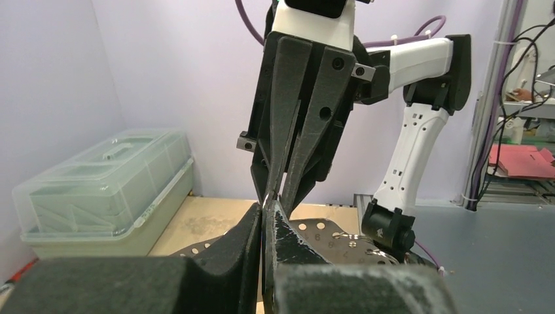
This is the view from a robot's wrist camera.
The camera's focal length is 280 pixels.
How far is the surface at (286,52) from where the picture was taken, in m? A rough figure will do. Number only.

0.18

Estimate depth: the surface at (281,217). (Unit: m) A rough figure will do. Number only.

0.12

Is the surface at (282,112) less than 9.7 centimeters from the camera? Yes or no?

no

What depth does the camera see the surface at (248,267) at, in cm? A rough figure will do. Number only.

8

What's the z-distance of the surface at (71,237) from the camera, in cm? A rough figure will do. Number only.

53

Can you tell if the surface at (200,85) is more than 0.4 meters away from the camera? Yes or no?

yes

